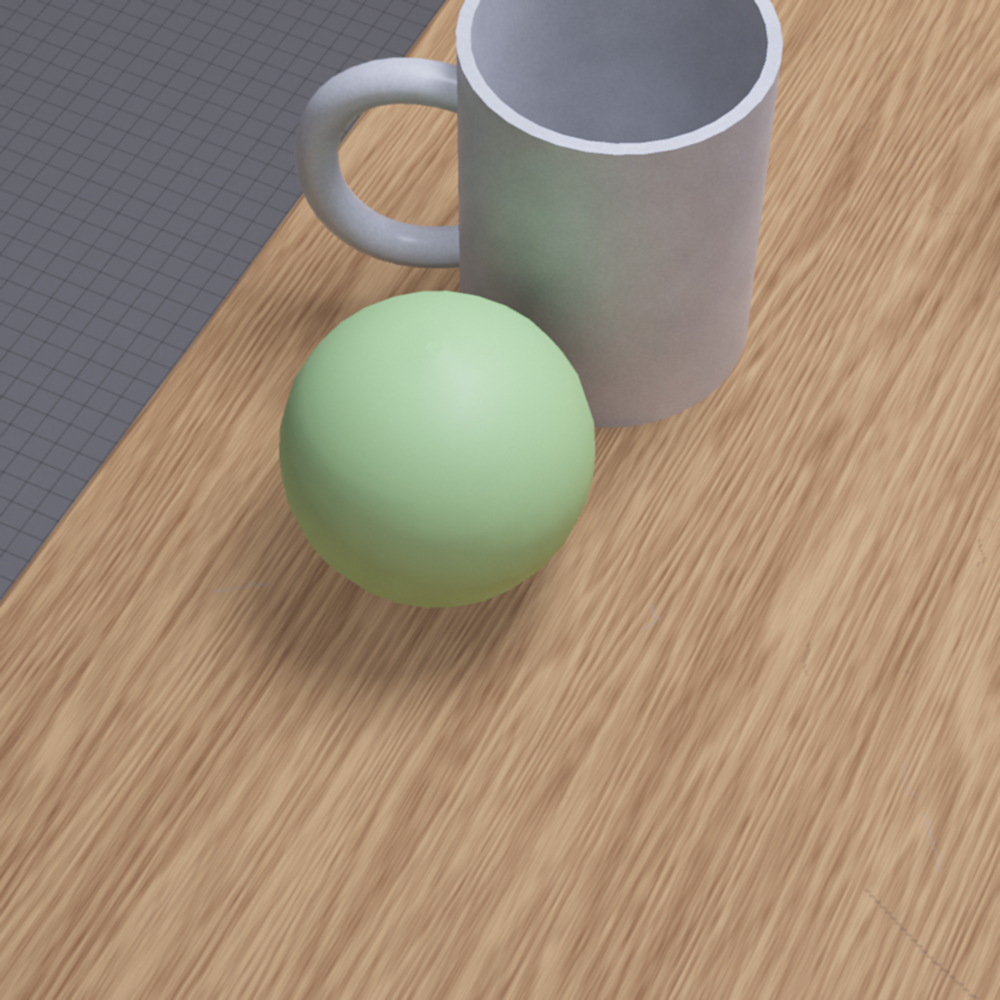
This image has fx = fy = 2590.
- Going by depth from the camera, is the spot at pixel (x=444, y=217) the nearer one relative to the mug at pixel (x=579, y=210)?
- No.
- Tell me the distance from the camera to the ball at pixel (x=437, y=449).
- 518 mm.
- What distance is the spot at pixel (x=561, y=129) from the camera at?
- 611 mm.
- How far is the spot at pixel (x=259, y=793) from where the picture was taken?
- 540 mm.
- The spot at pixel (x=601, y=60) is how far from the camera?
- 595 mm.
- If I'm looking through this camera, how far away is the spot at pixel (x=224, y=929)?
- 521 mm.
- Compute the depth of the spot at pixel (x=573, y=218) in camera coordinates.
- 544 mm.
- How far does the spot at pixel (x=153, y=136) lie from the point of view of this shot?
- 1854 mm.
